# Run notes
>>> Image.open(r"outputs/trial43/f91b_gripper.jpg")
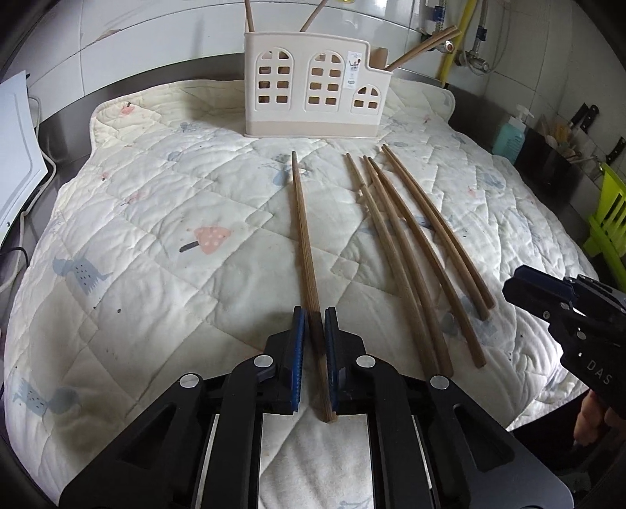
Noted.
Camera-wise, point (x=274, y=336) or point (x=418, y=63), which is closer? point (x=274, y=336)
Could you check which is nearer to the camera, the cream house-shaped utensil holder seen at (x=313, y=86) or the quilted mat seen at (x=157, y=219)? the quilted mat
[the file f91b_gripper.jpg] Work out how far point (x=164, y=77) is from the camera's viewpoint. 263 mm
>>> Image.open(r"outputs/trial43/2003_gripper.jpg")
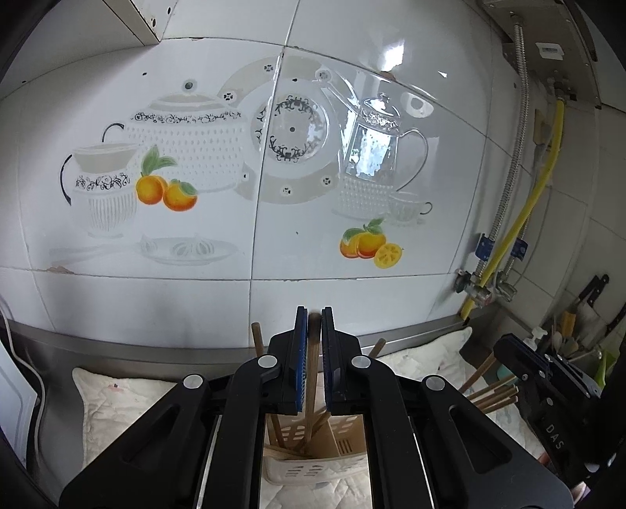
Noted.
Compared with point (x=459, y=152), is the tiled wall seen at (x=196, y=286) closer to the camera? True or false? true
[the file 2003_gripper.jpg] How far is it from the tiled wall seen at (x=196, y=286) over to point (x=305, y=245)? 132 mm
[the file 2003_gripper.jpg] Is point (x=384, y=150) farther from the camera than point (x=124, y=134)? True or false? true
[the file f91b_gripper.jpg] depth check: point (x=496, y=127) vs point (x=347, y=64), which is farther point (x=496, y=127)
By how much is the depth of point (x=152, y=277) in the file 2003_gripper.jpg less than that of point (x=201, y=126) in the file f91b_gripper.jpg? 82 mm
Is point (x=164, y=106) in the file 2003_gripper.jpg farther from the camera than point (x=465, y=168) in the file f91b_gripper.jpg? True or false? false
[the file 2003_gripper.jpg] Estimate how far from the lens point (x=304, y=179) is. 234 mm
